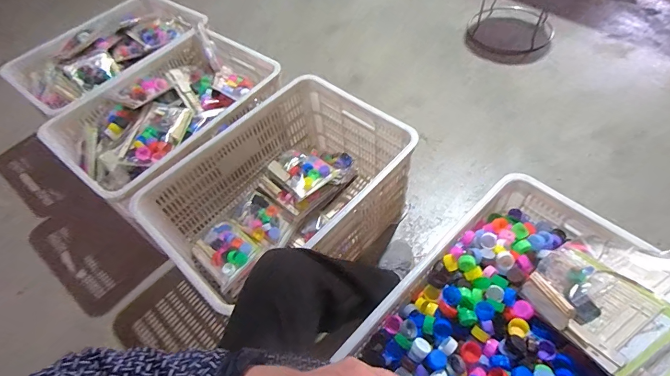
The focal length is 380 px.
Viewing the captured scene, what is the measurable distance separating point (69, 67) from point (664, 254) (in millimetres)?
1526

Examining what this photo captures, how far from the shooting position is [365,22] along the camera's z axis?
168.9 centimetres

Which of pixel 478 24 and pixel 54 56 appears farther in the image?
pixel 478 24

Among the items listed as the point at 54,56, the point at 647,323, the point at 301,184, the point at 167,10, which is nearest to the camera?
the point at 647,323

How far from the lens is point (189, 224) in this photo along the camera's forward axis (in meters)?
1.04

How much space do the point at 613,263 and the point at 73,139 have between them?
4.324 ft

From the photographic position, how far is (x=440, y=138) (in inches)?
50.98

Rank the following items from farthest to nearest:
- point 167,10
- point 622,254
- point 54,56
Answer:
1. point 167,10
2. point 54,56
3. point 622,254

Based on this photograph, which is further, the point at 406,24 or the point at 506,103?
the point at 406,24

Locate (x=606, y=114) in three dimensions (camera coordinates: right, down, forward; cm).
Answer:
(88.6, -24.0, 123.0)

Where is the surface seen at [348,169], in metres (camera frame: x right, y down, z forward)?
(0.040, -0.056, 1.117)

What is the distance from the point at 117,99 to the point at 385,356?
0.97 metres

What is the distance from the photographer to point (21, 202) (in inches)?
49.60

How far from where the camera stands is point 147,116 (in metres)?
1.01

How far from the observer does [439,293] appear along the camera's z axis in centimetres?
73.3

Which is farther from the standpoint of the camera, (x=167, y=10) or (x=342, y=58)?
(x=342, y=58)

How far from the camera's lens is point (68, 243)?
3.750 feet

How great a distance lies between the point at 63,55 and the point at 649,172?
71.50 inches

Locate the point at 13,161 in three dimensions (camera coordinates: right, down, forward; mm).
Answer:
(-1174, -95, 1374)

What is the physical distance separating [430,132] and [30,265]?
1.35 meters

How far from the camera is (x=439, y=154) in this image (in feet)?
4.12

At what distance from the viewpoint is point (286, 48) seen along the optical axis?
61.95 inches

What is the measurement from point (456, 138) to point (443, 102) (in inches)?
6.98
